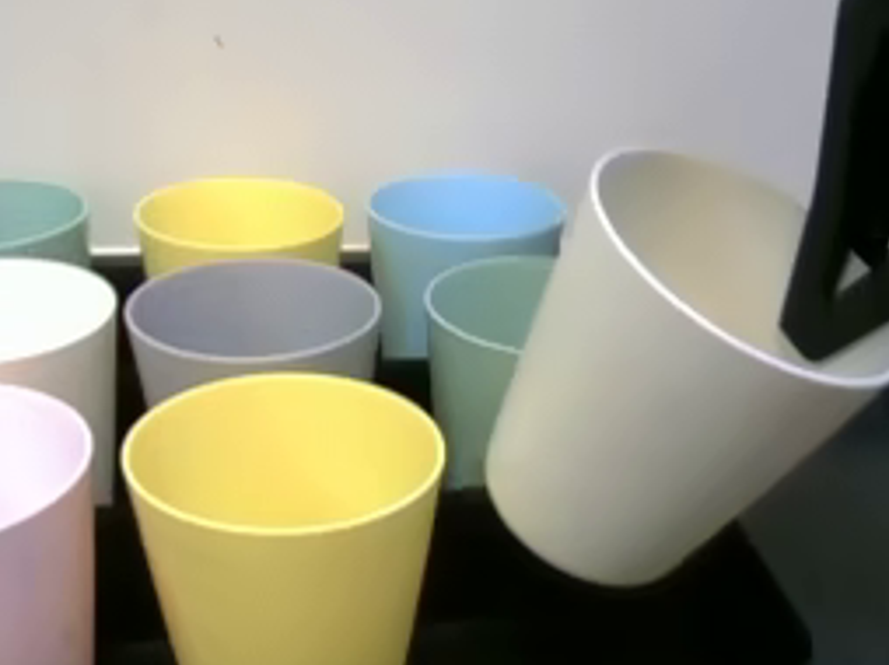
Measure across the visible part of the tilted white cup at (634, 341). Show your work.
True span: about 6.2 cm
Opposite edges: (561, 256), (763, 493)
Span in the image = sqrt((763 - 561)^2 + (493 - 256)^2) = 311 px
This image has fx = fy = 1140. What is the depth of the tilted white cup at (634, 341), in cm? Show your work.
Distance = focal length * true span / span in the image = 1140 * 6.2 / 311 = 22.7 cm
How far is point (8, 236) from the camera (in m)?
0.414
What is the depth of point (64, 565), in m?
0.261
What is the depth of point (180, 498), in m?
0.284
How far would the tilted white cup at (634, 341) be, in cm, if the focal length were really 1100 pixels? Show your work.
Distance = focal length * true span / span in the image = 1100 * 6.2 / 311 = 21.9 cm
